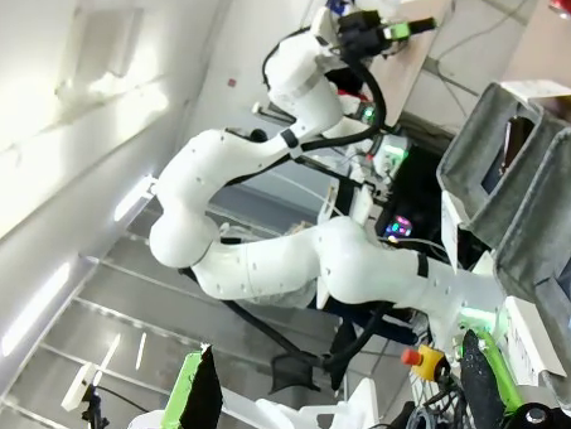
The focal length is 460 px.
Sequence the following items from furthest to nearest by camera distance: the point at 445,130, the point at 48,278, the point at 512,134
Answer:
the point at 48,278 → the point at 445,130 → the point at 512,134

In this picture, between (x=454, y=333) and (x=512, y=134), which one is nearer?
(x=512, y=134)

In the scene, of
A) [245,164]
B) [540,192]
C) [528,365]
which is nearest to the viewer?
[528,365]

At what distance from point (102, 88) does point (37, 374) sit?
1.953 m

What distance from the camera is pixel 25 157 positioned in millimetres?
2318

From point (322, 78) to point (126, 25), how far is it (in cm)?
257.2

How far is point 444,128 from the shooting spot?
7.963 ft

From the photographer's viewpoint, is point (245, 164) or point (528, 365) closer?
point (528, 365)

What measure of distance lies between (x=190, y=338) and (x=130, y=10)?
245.2 centimetres

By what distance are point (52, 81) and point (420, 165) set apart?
201.1 cm

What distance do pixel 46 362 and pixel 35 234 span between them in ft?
2.789

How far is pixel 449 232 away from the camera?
74.0cm

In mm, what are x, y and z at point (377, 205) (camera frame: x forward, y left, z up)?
(1966, -397, 43)

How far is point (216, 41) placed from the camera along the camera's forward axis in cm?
503.2

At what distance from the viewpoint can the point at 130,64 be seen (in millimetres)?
3240

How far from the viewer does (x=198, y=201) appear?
0.843 meters

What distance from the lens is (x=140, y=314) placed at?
339.3 centimetres

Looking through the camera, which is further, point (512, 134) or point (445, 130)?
point (445, 130)

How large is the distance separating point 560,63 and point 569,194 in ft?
1.077

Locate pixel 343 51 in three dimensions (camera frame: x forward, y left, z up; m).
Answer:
(0.822, -0.104, 0.307)

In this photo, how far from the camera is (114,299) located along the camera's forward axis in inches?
134.07

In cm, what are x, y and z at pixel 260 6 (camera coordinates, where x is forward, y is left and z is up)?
(480.8, 31.0, 232.3)

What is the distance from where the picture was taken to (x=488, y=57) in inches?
86.11
